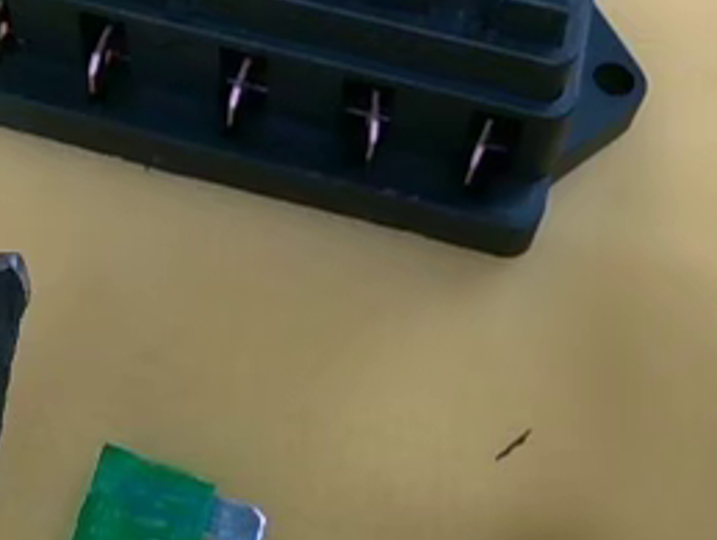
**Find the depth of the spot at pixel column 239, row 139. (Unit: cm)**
about 13.4 centimeters

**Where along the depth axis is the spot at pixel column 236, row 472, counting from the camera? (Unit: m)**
about 0.120 meters

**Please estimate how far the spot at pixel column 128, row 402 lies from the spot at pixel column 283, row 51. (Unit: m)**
about 0.044 meters

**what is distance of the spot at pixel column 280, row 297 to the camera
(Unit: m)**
about 0.132 meters

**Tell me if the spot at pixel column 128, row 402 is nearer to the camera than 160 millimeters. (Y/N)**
Y

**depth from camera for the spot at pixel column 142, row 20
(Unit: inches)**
about 5.0 inches

